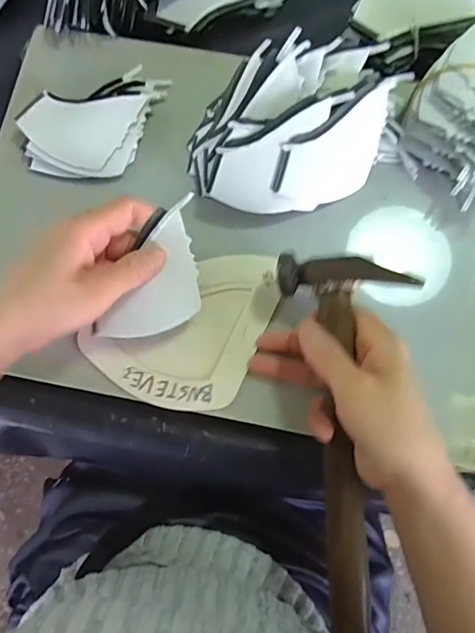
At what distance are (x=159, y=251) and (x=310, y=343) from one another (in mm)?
117

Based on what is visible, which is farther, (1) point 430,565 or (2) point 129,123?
(2) point 129,123

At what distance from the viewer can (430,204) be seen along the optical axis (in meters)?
0.37

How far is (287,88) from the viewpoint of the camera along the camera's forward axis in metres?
0.34

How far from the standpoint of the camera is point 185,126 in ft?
1.26

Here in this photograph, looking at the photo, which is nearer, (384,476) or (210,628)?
(210,628)

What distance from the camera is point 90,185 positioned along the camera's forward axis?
14.41 inches

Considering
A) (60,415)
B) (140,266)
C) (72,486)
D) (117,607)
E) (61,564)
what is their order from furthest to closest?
1. (72,486)
2. (61,564)
3. (60,415)
4. (140,266)
5. (117,607)

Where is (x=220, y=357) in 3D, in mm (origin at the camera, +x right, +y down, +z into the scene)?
(-12, 29, 343)

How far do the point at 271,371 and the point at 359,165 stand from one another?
0.17 metres

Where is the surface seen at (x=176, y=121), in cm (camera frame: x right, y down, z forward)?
(-4.9, -15.6, 38.5)

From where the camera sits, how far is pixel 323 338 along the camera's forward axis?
0.951 feet

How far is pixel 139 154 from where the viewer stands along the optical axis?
37.5 cm

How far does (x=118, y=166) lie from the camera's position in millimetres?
369

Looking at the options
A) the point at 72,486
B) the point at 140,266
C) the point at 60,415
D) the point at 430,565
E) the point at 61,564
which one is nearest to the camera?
the point at 430,565

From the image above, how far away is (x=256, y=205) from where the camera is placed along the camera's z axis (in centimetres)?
34.6

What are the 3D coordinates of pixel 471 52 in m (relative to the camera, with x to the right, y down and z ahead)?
(0.159, -0.179, 0.327)

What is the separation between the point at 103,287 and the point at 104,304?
0.035 feet

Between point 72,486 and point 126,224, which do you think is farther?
point 72,486

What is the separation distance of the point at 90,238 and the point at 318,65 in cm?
19.8

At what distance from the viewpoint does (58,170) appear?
0.37 m

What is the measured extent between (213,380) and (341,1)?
13.95 inches

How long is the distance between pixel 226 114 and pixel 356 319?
0.18m
